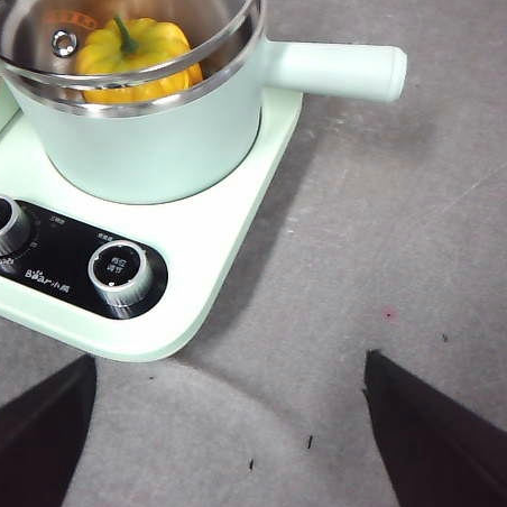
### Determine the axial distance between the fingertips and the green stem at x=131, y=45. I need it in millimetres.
~238 millimetres

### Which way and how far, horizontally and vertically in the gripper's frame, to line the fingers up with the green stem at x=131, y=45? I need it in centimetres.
left 6.1 centimetres and up 7.6 centimetres

